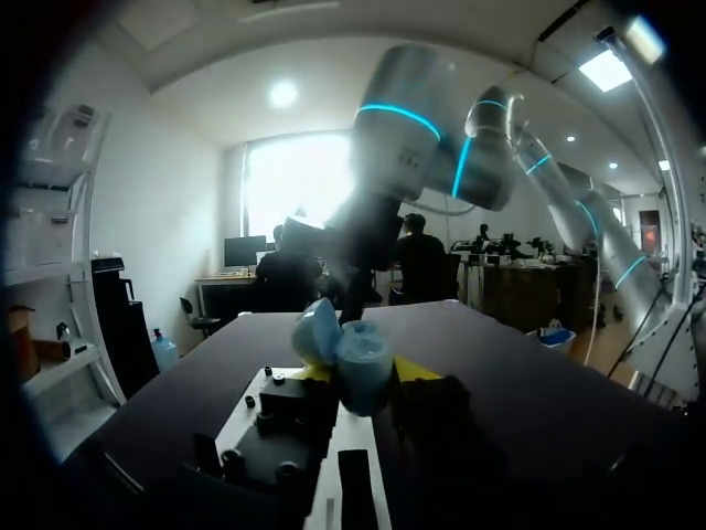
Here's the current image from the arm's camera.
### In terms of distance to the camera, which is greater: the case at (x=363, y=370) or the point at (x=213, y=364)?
Farther: the point at (x=213, y=364)

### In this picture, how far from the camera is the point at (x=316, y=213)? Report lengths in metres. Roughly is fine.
It's roughly 2.65 metres from the lens.

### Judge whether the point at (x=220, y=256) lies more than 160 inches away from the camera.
no

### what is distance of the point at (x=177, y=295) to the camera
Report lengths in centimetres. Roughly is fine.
It's roughly 167 centimetres from the lens.

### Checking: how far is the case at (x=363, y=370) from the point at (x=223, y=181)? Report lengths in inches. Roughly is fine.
Around 127 inches, point to point.

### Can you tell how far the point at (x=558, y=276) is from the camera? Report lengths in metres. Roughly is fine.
The camera is 1.27 metres from the point at (x=558, y=276).

